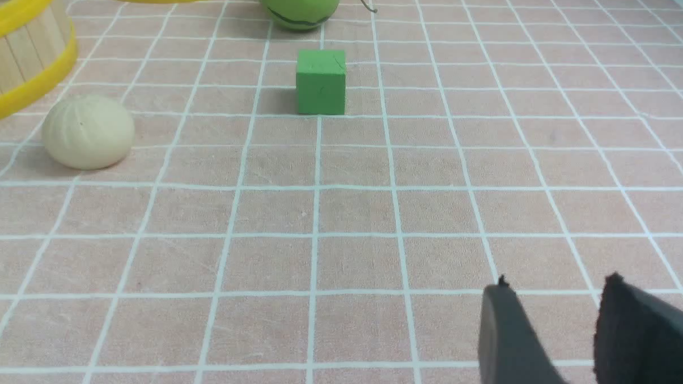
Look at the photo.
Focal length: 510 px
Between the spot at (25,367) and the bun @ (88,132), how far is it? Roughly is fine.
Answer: about 136 millimetres
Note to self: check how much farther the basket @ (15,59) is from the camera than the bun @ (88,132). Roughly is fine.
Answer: about 51 millimetres
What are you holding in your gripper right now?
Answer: Nothing
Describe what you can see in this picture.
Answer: A green block, a pale rounded object, part of a green striped round object and part of a yellow-rimmed container sit on a pinkish surface with a pale grid pattern, with dark gripper fingers at the lower right.
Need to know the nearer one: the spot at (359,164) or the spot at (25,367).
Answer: the spot at (25,367)
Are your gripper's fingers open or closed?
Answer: Open
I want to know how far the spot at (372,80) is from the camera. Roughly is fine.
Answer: about 408 millimetres
